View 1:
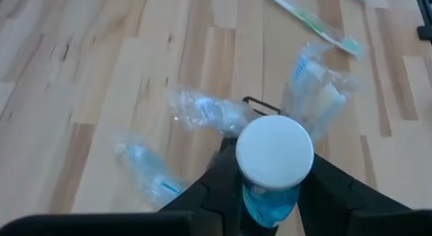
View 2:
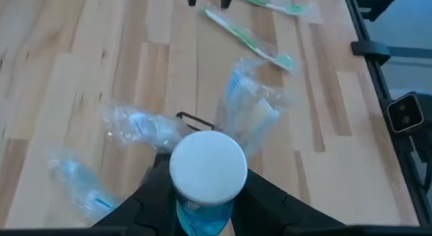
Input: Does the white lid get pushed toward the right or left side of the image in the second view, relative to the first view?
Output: Left
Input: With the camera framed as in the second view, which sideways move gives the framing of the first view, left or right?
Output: Left
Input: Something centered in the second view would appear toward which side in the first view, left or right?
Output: Right
